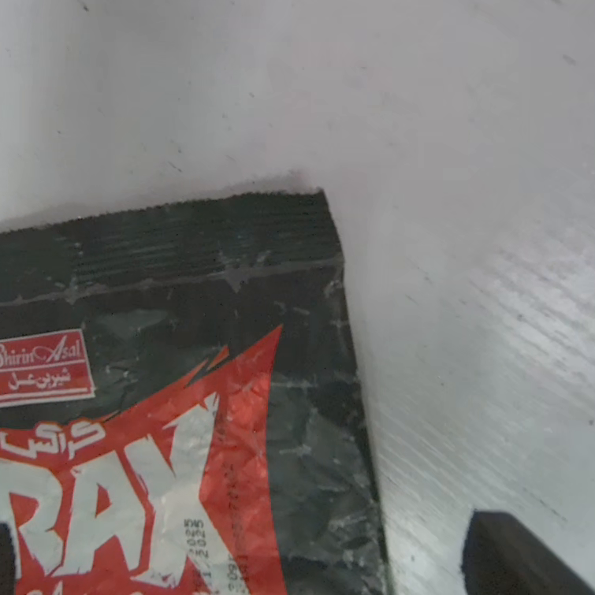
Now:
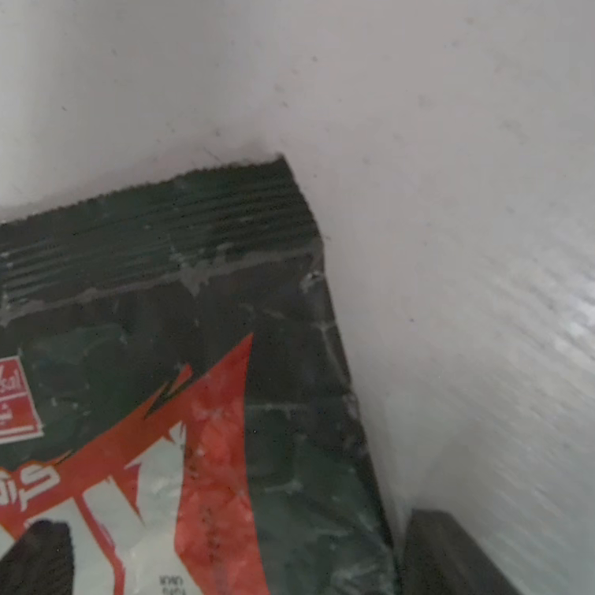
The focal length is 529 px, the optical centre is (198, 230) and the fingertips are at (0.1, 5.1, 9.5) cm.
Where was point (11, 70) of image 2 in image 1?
[18, 102]
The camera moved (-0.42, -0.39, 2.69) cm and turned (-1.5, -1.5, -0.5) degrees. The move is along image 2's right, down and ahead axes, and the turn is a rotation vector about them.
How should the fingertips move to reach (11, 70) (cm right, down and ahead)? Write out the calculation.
Same point in image 1: (18, 102)
Lens distortion: small
With the camera's turn undone = (18, 102) rotated by (1.5, 1.5, 0.5) degrees = (33, 87)
Parallax in x = 33 - 11 = 22 px
Pixels from centre = 33 - 198 = -165 px
Depth = (focal length * move right - pixels from centre * move ahead) / parallax = (529 * (-0.42) - (-165) * 2.69) / 22 = (-222.18 - (-443.85)) / 22 = 221.67 / 22 = 10.1 cm
Right of the camera: about -3.6 cm
Down from the camera: about -2.9 cm
Offset = (right, down, depth) - fingertips = (-3.6, -2.9, 10.1) - (0.1, 5.1, 9.5) = (-3.7, -8.0, 0.6) cm
Would closing now pinch that exact spot? no
